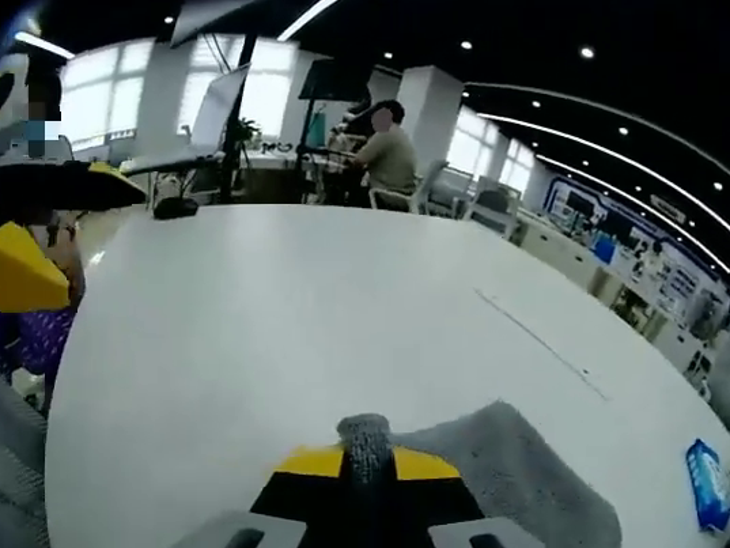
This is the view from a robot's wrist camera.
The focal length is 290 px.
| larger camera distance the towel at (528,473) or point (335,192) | Point (335,192). |
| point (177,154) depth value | 1.9 feet. |
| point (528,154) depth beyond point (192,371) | 18.3 feet. |
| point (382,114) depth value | 6.2 feet. |
